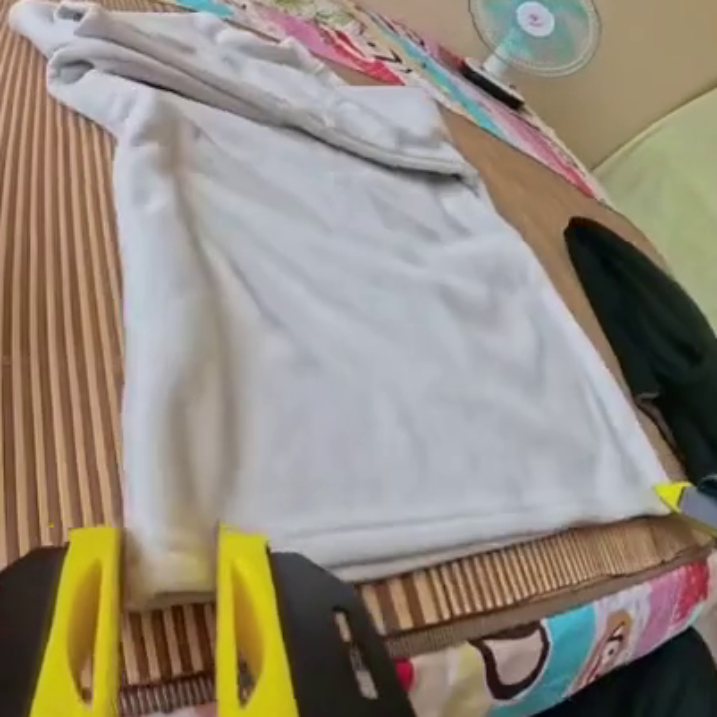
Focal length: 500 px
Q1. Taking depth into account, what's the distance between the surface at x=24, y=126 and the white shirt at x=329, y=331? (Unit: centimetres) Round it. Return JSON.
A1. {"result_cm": 24}

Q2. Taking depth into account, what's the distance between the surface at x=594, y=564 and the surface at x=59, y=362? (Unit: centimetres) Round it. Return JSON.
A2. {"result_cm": 33}

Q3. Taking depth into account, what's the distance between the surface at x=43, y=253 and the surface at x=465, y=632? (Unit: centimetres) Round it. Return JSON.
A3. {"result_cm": 27}

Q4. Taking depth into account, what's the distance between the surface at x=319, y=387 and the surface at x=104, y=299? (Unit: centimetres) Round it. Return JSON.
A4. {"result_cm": 11}

